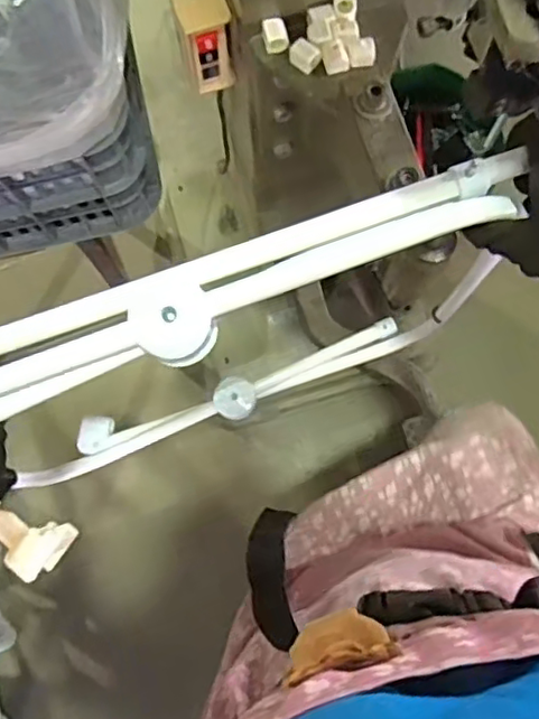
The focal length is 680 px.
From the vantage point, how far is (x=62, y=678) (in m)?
1.358

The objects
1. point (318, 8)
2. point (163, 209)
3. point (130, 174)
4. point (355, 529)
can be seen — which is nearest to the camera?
point (318, 8)

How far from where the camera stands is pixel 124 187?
2.334 feet

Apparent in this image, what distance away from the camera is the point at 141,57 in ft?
4.882

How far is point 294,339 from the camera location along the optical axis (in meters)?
1.369

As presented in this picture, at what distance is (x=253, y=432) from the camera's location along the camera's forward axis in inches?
55.40

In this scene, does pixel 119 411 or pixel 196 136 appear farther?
pixel 196 136

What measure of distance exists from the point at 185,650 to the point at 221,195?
36.46 inches

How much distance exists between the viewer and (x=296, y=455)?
143.5cm

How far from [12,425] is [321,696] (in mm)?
1301

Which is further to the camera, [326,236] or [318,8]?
[318,8]

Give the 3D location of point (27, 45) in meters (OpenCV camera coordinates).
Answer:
(-0.160, -0.208, 0.433)

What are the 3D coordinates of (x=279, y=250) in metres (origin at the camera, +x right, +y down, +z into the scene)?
(0.006, -0.066, 0.402)

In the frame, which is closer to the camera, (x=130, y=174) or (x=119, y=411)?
(x=130, y=174)

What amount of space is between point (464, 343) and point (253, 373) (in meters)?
0.496

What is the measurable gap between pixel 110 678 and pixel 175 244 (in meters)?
0.874

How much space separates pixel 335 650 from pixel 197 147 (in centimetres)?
150.2

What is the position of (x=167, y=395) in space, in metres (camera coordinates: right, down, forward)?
(-0.213, 0.074, 1.430)

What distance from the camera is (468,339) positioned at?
1511mm

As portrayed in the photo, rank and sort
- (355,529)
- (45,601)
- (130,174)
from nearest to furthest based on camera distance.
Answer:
(130,174)
(355,529)
(45,601)

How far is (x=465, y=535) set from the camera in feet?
2.145

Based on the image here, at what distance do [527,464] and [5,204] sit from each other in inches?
23.85

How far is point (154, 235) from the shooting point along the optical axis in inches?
59.77
